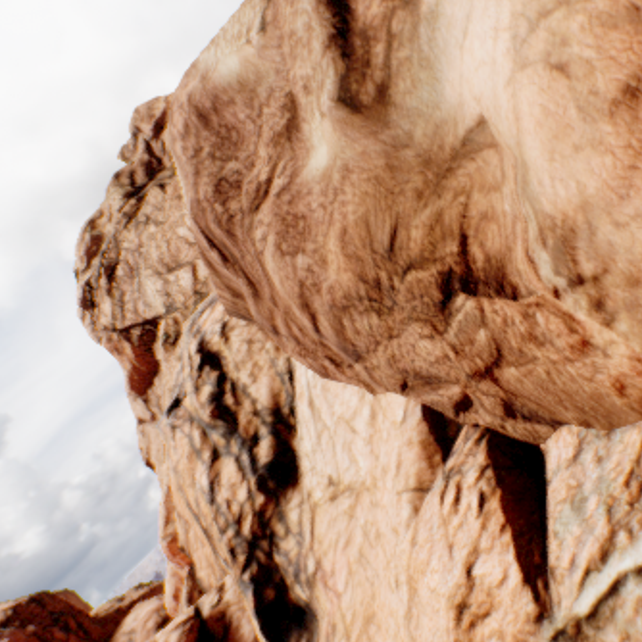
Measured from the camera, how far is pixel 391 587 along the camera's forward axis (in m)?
10.2

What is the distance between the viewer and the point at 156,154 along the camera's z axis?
1560 inches

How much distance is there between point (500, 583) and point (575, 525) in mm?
1321

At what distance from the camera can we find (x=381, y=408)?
39.2ft

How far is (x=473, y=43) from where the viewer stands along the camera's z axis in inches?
264

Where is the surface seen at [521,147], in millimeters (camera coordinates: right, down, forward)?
(2206, -1918, 6378)

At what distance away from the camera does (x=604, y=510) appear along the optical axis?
23.8ft

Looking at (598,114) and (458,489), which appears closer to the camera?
(598,114)

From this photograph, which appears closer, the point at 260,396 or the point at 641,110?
the point at 641,110

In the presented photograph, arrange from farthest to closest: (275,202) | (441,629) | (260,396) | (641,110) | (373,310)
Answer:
1. (260,396)
2. (275,202)
3. (373,310)
4. (441,629)
5. (641,110)

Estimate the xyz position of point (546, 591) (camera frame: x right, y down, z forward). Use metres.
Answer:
(2.84, 3.37, 7.54)

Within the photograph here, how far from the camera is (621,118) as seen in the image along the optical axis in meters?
5.26

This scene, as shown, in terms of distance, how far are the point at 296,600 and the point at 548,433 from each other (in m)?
7.89

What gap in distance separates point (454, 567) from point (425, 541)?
77 centimetres

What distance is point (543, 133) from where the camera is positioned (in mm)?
5969

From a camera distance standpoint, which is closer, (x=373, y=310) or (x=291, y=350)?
(x=373, y=310)

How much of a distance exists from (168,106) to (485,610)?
3624 cm

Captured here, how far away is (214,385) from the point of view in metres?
17.0

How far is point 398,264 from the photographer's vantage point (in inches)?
350

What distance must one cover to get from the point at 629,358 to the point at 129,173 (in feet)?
126

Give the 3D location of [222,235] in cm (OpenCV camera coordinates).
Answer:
(-204, -189, 1378)

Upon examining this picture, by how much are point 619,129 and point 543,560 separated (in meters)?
5.55

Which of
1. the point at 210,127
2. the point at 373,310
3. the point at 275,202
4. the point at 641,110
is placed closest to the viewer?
the point at 641,110
